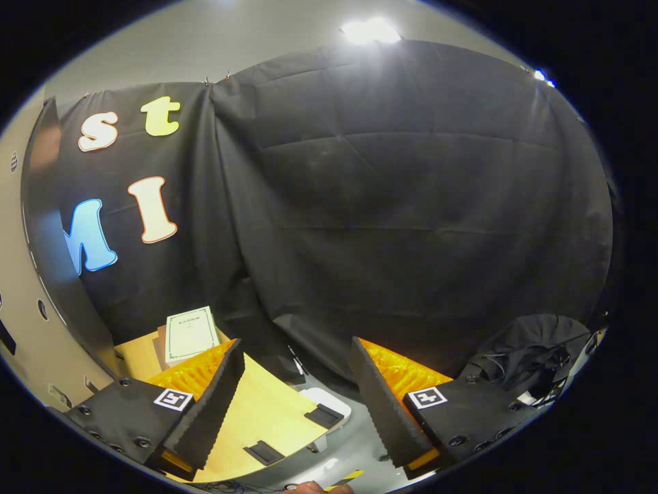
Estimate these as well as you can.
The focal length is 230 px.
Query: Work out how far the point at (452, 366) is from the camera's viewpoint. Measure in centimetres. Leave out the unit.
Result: 69
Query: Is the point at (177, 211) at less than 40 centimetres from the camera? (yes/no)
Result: no
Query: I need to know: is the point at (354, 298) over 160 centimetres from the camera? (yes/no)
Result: no
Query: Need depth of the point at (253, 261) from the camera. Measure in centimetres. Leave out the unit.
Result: 88
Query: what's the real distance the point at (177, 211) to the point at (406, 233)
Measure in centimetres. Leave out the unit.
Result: 92
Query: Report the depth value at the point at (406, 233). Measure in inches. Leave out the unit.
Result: 26
